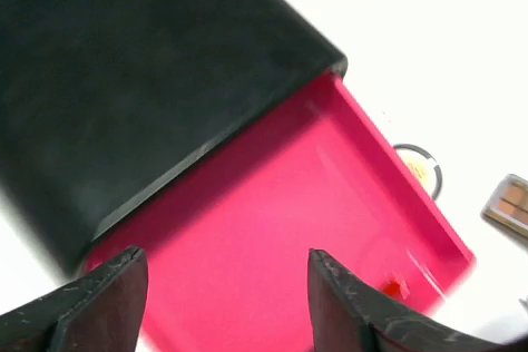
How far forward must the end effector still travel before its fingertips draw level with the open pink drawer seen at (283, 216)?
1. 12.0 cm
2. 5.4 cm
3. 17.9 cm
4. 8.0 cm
4. 8.0 cm
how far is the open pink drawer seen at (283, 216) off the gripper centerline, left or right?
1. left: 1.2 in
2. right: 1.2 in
2. right: 1.2 in
